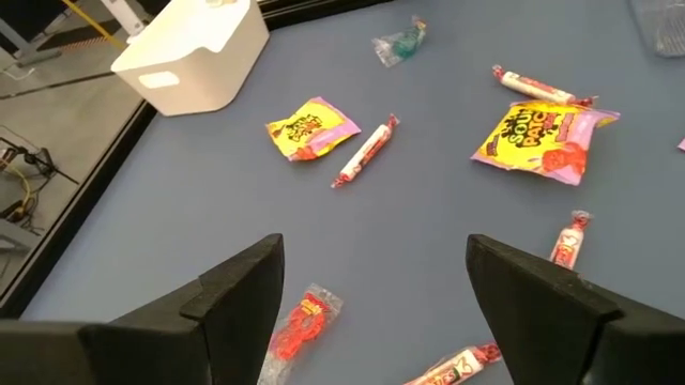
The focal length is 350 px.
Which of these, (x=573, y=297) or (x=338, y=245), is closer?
(x=573, y=297)

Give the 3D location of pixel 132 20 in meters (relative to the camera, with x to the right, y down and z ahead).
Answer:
(-2.063, -1.696, 3.324)

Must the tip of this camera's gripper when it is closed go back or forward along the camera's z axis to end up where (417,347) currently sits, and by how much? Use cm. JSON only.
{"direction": "forward", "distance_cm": 9.9}

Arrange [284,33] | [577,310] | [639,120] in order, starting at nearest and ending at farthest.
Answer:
1. [577,310]
2. [639,120]
3. [284,33]

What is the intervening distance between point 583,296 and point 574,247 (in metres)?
0.168

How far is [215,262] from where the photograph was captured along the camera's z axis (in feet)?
0.975

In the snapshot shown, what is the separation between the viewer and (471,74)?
33.8cm

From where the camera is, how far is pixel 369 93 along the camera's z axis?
0.369 meters

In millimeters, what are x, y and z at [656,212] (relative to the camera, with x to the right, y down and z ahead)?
(192, 10, 212)

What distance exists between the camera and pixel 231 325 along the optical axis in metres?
0.068

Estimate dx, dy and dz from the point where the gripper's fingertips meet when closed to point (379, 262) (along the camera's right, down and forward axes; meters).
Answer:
(0.015, 0.029, 0.140)

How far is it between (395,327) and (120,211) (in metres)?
0.333

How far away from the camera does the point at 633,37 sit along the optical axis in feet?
0.989

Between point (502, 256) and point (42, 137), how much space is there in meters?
3.588

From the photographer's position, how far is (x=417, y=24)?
1.296ft

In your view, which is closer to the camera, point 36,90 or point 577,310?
point 577,310

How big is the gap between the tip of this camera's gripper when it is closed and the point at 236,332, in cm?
5.2

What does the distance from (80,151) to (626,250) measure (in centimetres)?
295.0

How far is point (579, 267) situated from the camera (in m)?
0.207

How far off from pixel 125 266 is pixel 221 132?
0.178 m

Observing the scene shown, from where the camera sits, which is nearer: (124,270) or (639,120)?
(639,120)

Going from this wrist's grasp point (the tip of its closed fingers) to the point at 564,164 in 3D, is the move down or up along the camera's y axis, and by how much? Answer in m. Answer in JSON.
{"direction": "up", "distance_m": 0.040}

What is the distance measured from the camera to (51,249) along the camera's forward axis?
364mm

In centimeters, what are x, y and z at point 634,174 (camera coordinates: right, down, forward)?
(19.4, -1.4, 23.0)

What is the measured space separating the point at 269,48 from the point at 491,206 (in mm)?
401

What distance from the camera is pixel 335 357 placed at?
8.65 inches

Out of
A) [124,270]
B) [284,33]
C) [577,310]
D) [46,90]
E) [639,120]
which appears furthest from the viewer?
[46,90]
